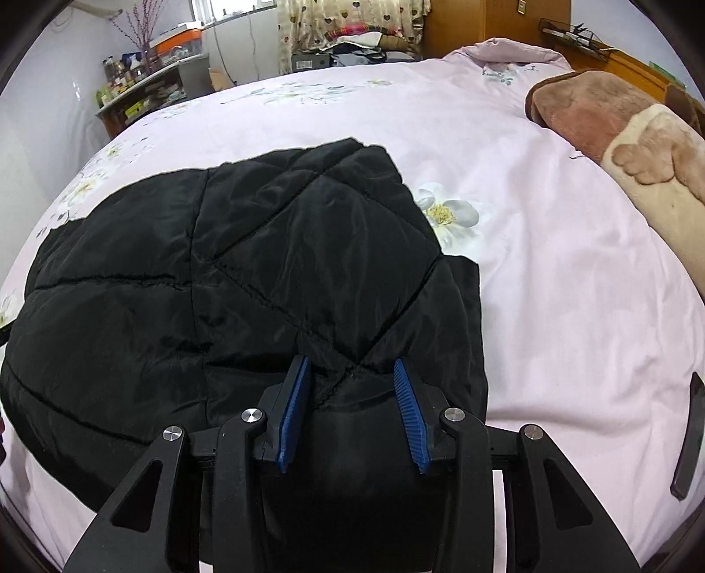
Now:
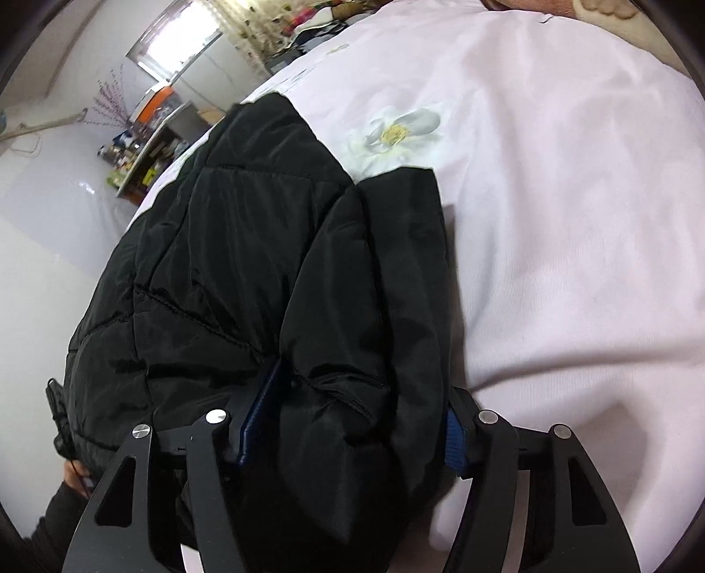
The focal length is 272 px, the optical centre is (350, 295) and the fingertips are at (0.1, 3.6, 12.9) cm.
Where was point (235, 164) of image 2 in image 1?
[361, 189]
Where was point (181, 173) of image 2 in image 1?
[271, 157]
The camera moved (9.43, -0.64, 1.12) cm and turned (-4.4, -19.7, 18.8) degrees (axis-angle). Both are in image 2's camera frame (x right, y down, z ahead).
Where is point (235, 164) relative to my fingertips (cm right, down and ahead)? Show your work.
In image 1: (361, 189)
Lens distortion: too large to triangulate
Depth ≈ 12.5 cm
Right of the camera ≈ -6.2 cm
Down from the camera ≈ -7.1 cm
From the fingertips = (right, down, depth) - fingertips = (-6.2, -7.1, 12.5) - (0.1, 3.6, 12.9) = (-6.3, -10.7, -0.4) cm
Is that point where the fingertips would close? no
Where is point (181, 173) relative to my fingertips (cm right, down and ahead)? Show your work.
In image 1: (271, 157)
Lens distortion: too large to triangulate
Depth ≈ 14.0 cm
Right of the camera ≈ -11.1 cm
Down from the camera ≈ -8.1 cm
From the fingertips = (right, down, depth) - fingertips = (-11.1, -8.1, 14.0) - (0.1, 3.6, 12.9) = (-11.2, -11.7, 1.1) cm
Is that point where the fingertips would close? no
